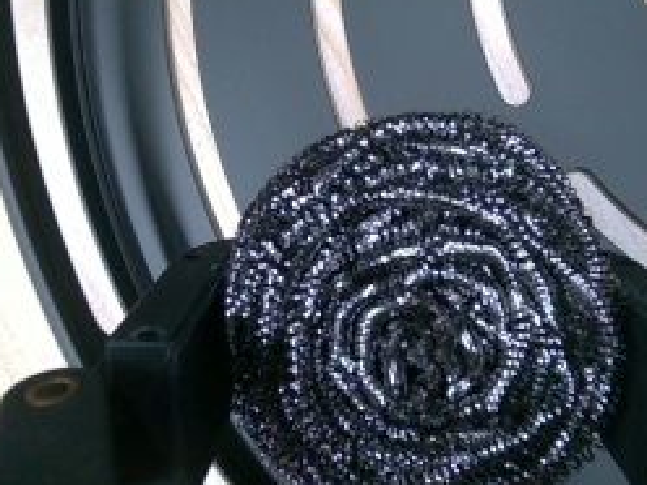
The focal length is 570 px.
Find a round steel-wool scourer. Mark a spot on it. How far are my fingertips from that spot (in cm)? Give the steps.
Where the fingertips would meet: pixel (388, 270), depth ≈ 11.2 cm
Round steel-wool scourer: pixel (423, 288), depth ≈ 6.2 cm
Ahead = object depth - fingertip depth = 6.2 - 11.2 = -5.0 cm
Right of the fingertips ≈ 0.0 cm
Down from the fingertips ≈ -0.1 cm
Total distance = sqrt(ahead^2 + right^2 + down^2) = sqrt((-5.0)^2 + 0.0^2 + (-0.1)^2) = 5.0 cm
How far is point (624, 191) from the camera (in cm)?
13.7
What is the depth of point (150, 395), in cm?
6.1
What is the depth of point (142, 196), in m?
0.151
